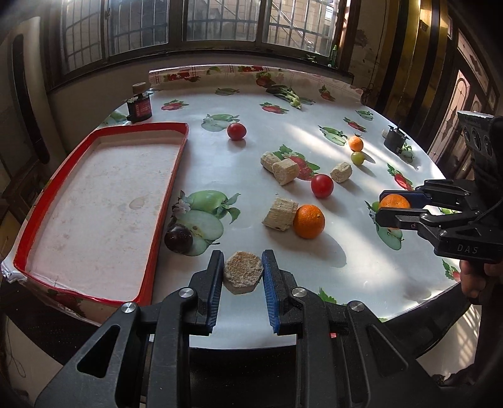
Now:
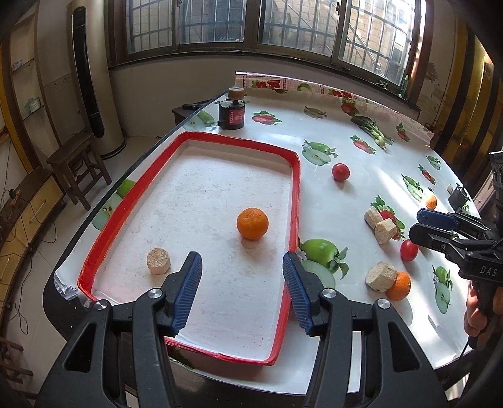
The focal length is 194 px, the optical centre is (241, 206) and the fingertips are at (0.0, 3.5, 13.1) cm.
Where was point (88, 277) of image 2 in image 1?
[22, 259]
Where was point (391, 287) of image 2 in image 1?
[293, 222]
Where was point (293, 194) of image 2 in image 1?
[177, 157]
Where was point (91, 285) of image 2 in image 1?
[24, 265]
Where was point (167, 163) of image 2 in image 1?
[81, 160]
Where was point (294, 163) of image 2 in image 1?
[185, 132]
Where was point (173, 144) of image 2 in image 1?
[84, 143]
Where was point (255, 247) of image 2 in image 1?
[140, 207]
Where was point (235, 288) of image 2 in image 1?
[121, 244]
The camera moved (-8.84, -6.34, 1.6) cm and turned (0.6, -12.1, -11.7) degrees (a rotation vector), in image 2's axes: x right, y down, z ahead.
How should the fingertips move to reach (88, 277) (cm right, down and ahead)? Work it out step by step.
Same point in image 1: (22, 259)
Lens distortion: too large to triangulate
Depth by eye ≈ 14.7 cm
Right of the camera ≈ -16.2 cm
Down from the camera ≈ 7.6 cm
Offset = (right, down, depth) - fingertips = (-16.2, 7.6, 14.7) - (0.0, 3.5, 13.1) = (-16.2, 4.1, 1.6) cm
Between the fingers? no
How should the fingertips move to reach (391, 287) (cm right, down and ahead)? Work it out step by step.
Same point in image 1: (293, 222)
Lens distortion: too large to triangulate
Depth by eye ≈ 16.4 cm
Right of the camera ≈ 17.7 cm
Down from the camera ≈ 9.8 cm
Offset = (right, down, depth) - fingertips = (17.7, 9.8, 16.4) - (0.0, 3.5, 13.1) = (17.7, 6.3, 3.3) cm
Between the fingers? no
